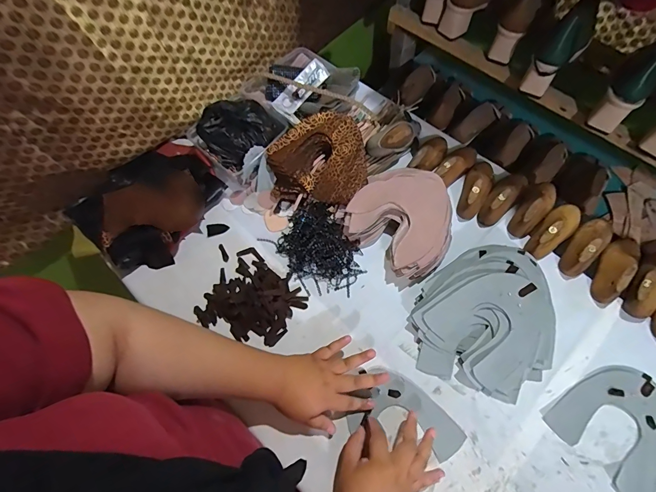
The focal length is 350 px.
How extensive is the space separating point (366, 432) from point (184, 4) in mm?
778

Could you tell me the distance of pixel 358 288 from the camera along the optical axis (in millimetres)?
642

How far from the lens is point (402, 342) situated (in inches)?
23.36

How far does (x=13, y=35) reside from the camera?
0.496 meters

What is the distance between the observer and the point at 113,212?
0.693 metres

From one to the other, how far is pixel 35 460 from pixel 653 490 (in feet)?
2.375

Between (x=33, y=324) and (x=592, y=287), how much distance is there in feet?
2.529

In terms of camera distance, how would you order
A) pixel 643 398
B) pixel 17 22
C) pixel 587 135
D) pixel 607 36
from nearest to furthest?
pixel 17 22 → pixel 643 398 → pixel 607 36 → pixel 587 135

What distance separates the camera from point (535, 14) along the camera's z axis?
0.649 m

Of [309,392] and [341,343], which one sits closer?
[309,392]

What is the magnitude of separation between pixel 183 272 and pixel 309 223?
255 millimetres

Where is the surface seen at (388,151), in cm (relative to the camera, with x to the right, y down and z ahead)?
(12.7, -19.9, 73.9)

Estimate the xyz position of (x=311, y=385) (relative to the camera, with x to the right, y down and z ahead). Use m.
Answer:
(-0.024, 0.198, 0.501)

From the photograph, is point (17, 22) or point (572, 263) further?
point (572, 263)

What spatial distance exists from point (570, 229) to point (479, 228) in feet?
0.505

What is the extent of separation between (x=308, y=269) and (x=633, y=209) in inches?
31.32

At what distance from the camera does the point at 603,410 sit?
540mm

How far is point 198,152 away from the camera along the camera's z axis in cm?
73.8

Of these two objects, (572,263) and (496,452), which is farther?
(572,263)

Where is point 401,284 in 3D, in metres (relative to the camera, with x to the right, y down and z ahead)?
(0.133, 0.070, 0.640)

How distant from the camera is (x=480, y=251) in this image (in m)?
0.617

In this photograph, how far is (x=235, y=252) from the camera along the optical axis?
67.8cm

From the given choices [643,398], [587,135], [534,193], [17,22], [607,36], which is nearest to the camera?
[17,22]
